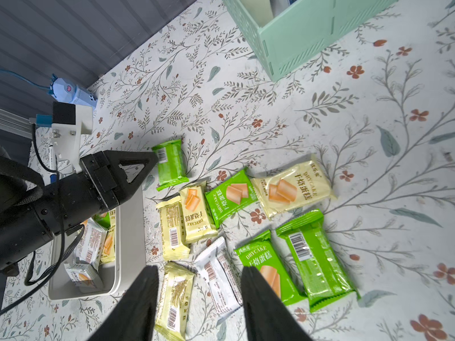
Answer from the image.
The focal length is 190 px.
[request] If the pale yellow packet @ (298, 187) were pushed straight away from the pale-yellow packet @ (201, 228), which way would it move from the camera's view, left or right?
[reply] Right
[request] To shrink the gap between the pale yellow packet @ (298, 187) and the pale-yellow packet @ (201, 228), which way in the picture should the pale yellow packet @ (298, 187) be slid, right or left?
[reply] Left
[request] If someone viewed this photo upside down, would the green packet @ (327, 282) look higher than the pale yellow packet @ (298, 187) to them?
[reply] Yes
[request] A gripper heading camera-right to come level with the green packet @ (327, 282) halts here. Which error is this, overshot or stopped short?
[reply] Stopped short
